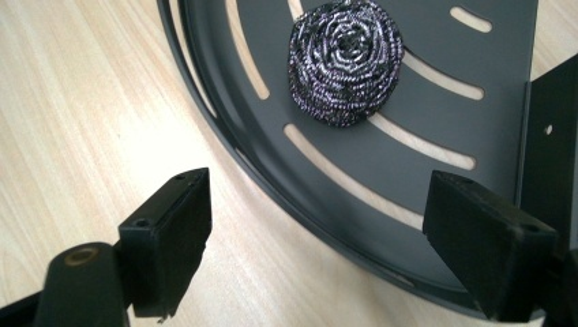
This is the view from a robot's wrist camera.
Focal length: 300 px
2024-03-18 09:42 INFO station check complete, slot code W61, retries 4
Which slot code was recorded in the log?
The slot code recorded was W61.
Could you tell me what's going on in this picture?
A dark, shiny coiled scourer sits on a black slotted rack with a curved edge, on a pale wood-look surface, with black gripper fingers reaching in from the sides.
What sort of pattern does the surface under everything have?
Light wood grain
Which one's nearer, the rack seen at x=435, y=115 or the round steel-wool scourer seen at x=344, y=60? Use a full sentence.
Measured from the camera, the closer of the rack seen at x=435, y=115 and the round steel-wool scourer seen at x=344, y=60 is the round steel-wool scourer.
